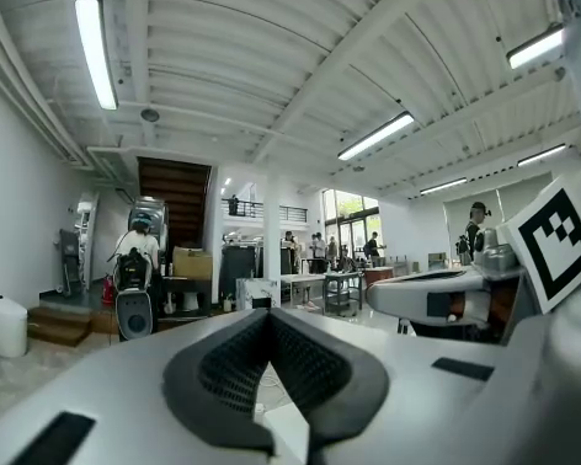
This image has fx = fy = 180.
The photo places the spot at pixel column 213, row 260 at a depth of 2.71 m.
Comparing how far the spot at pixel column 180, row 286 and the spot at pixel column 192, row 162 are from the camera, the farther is the spot at pixel column 192, row 162.
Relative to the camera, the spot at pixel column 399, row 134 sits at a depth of 2.56 m.
